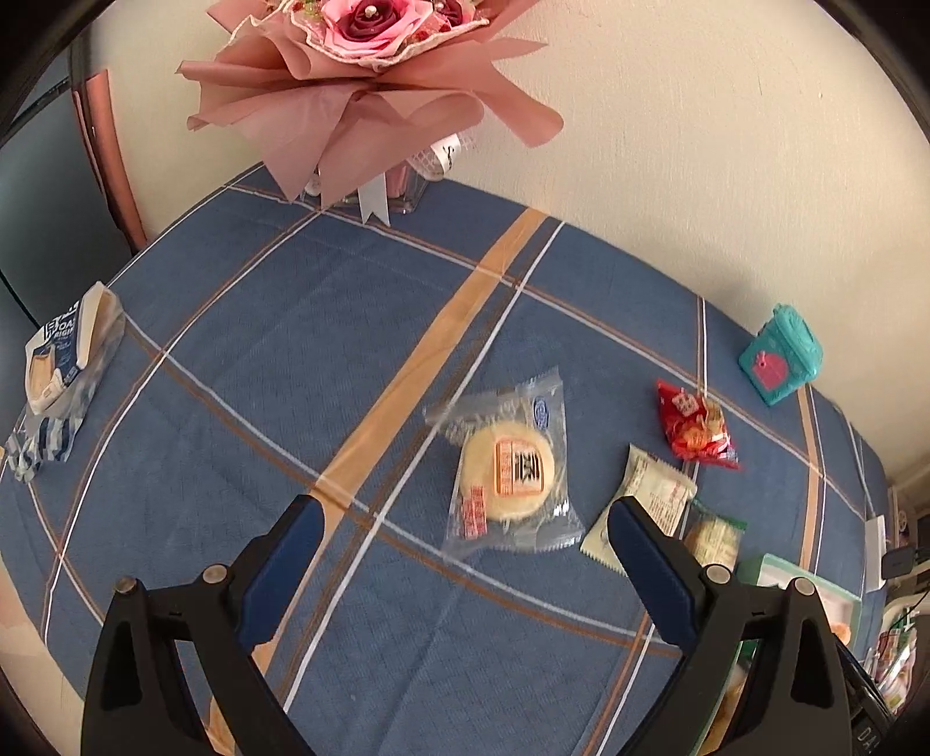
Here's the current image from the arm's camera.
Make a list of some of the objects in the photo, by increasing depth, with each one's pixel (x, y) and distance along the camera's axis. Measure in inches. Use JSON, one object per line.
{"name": "round packaged bread", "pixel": [512, 464], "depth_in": 7.0}
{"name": "small green snack packet", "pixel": [711, 537], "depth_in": 7.8}
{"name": "beige snack packet", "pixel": [662, 489], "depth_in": 8.4}
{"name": "red snack packet", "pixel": [694, 426], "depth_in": 8.6}

